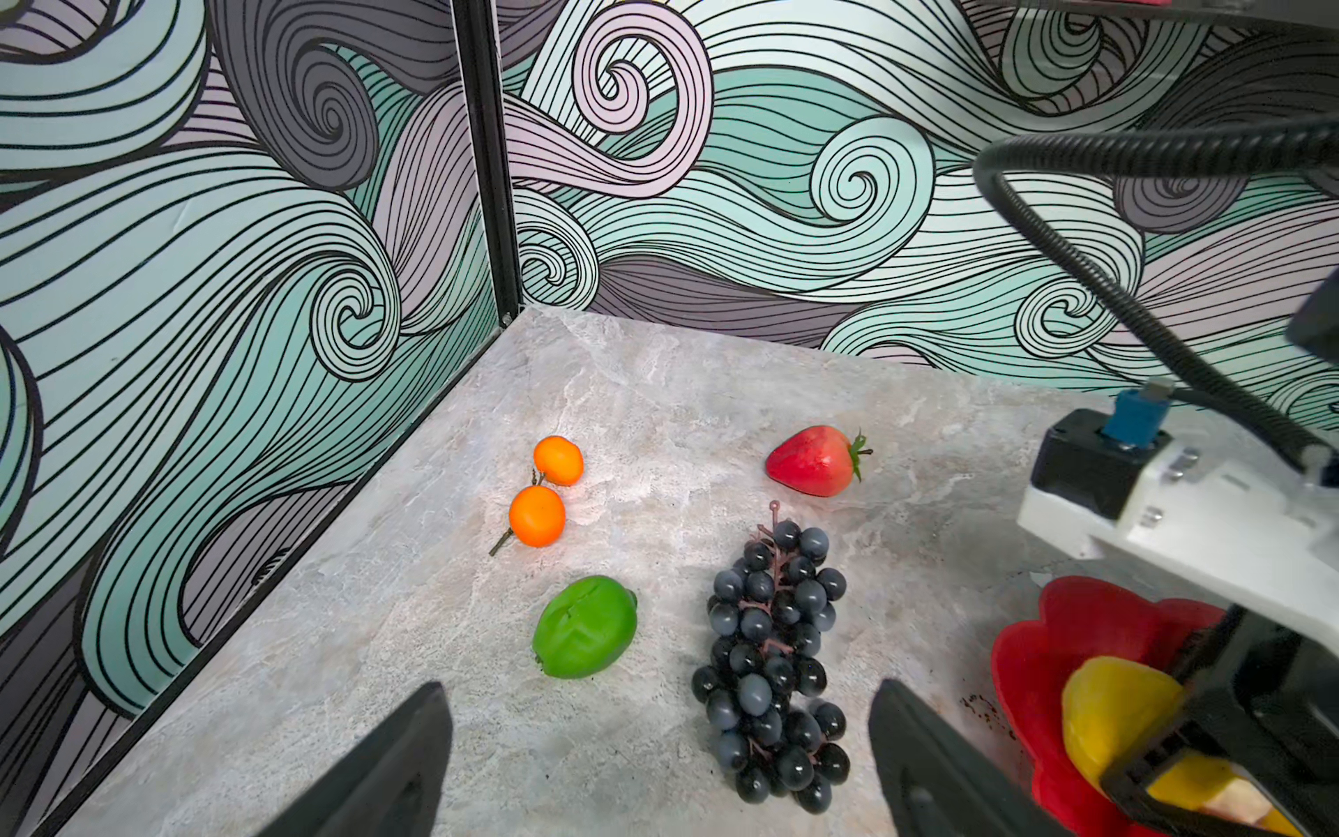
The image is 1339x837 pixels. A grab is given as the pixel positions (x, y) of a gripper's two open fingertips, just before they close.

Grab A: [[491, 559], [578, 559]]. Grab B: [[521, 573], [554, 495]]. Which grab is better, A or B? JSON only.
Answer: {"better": "B", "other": "slips"}

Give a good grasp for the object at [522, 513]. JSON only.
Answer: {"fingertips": [[499, 540], [579, 522]]}

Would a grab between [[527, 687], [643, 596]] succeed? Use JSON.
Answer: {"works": true}

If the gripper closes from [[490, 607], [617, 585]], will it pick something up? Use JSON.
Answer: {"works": false, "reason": "slips"}

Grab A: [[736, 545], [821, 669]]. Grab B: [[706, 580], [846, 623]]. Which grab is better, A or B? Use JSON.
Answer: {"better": "B", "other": "finger_hits_object"}

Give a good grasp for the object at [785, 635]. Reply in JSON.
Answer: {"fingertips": [[691, 627], [834, 685]]}

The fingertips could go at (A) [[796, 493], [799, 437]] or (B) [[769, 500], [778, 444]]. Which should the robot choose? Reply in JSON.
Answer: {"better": "A", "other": "slips"}

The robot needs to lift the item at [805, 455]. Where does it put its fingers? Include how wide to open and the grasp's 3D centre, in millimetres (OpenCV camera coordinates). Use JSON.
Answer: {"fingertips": [[776, 441], [856, 492]], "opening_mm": 84, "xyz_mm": [138, 33, 423]}

